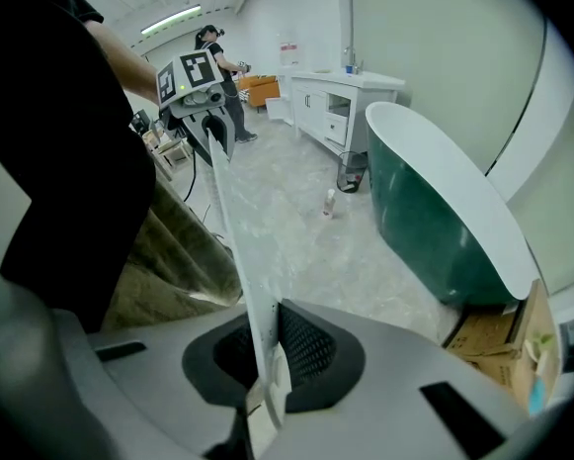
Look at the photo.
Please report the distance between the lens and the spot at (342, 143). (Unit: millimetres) about 1125mm
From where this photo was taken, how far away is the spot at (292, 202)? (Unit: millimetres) about 1244mm
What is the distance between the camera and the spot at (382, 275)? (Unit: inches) about 34in
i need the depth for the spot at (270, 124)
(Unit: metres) about 2.18m
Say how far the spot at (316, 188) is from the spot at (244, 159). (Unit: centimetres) about 98cm
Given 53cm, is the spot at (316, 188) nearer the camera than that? no
